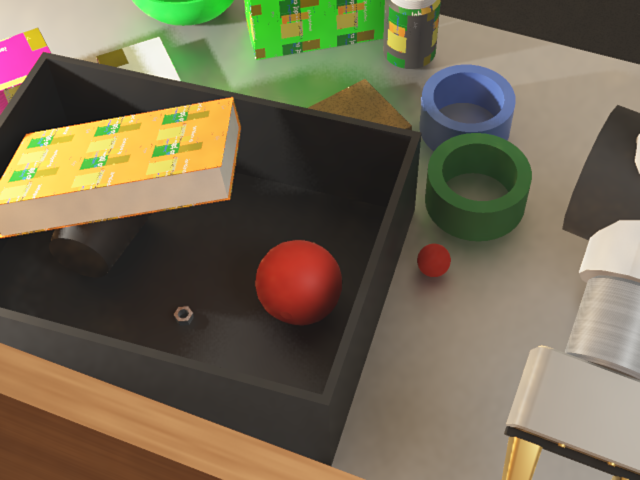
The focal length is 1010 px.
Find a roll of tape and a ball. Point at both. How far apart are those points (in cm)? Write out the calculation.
Roll of tape: at (484, 162), depth ≈ 107.0 cm
Ball: at (433, 260), depth ≈ 98.5 cm
Difference across the image ≈ 12.0 cm
Depth difference = 107.0 - 98.5 = 8.5 cm
Distance = sqrt(difference across the image^2 + depth difference^2) = sqrt(12.0^2 + 8.5^2) = 14.7 cm
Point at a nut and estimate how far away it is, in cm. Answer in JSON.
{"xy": [181, 312], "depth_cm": 98.5}
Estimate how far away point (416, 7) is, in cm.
110.2
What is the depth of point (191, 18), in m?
1.183
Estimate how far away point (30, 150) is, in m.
0.957
